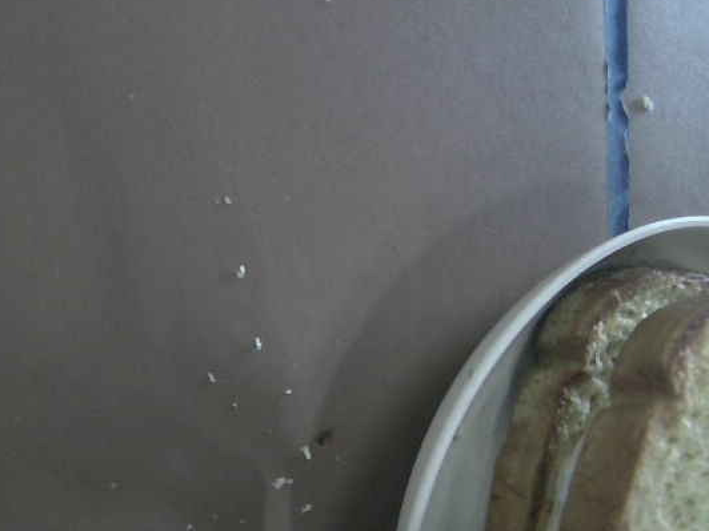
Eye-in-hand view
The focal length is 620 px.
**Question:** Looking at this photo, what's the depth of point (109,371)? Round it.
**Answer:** 0.15 m.

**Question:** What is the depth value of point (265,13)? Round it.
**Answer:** 0.16 m.

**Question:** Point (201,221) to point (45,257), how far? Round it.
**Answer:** 0.04 m.

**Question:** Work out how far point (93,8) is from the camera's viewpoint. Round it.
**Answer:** 0.14 m.

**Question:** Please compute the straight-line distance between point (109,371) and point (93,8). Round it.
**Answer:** 0.08 m.

